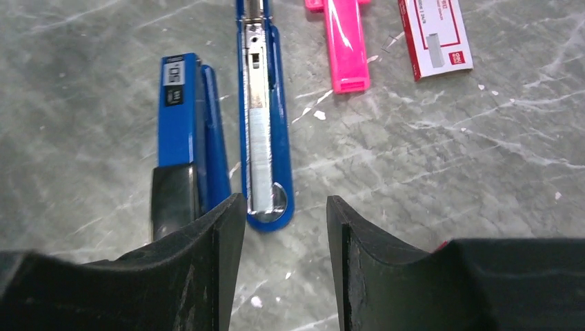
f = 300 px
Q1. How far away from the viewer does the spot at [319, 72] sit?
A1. That's 22.7 centimetres.

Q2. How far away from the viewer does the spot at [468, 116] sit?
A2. That's 21.9 centimetres.

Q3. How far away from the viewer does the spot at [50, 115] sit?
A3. That's 23.3 centimetres.

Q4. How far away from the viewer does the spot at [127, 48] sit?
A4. That's 23.7 centimetres.

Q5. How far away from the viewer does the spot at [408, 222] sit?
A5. That's 21.2 centimetres.

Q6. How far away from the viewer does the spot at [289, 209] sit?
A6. That's 20.9 centimetres.

